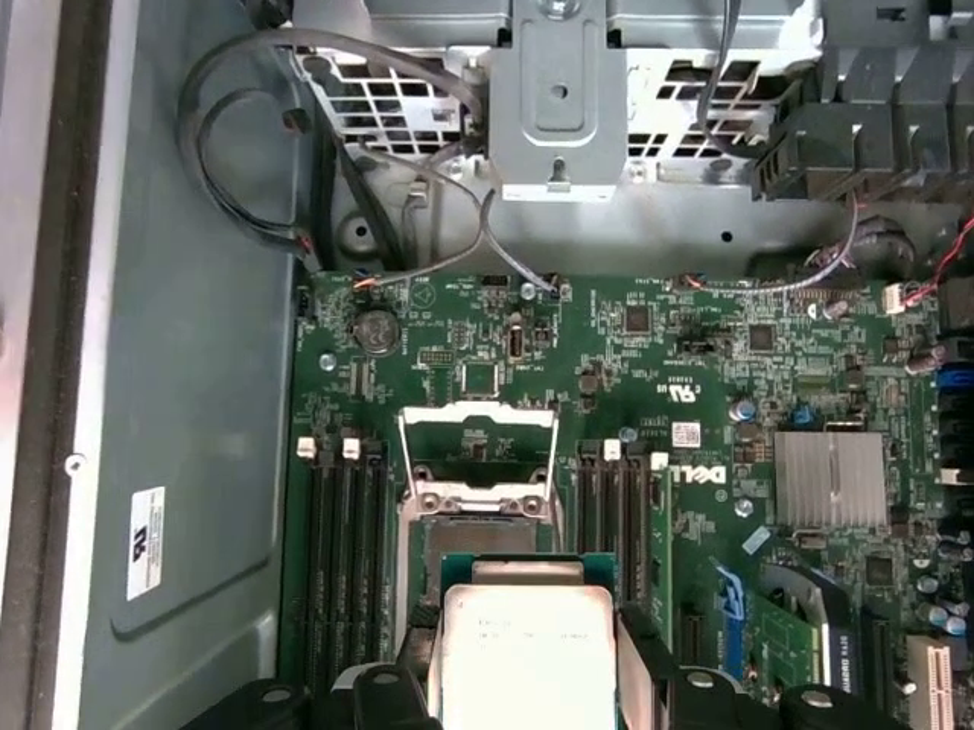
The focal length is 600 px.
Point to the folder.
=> folder not visible
Locate a ribbed silver heatsink and estimate the distance from the camera (cm).
=> (830, 479), 26 centimeters
